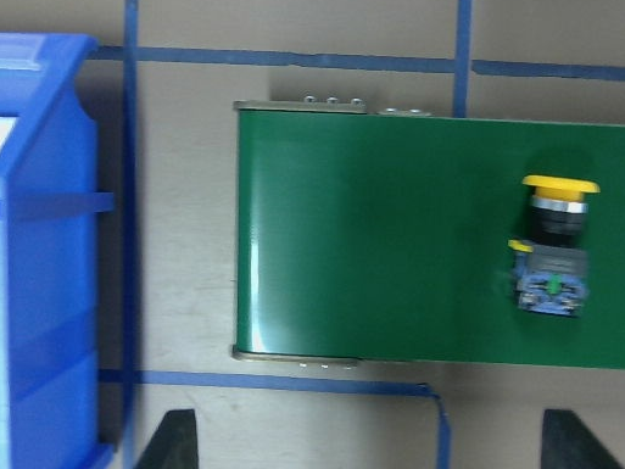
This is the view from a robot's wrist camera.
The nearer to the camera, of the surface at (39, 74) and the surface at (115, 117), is the surface at (39, 74).
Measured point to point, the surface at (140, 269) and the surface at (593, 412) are 35.5 cm apart.
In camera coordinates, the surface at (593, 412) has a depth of 42.1 cm.
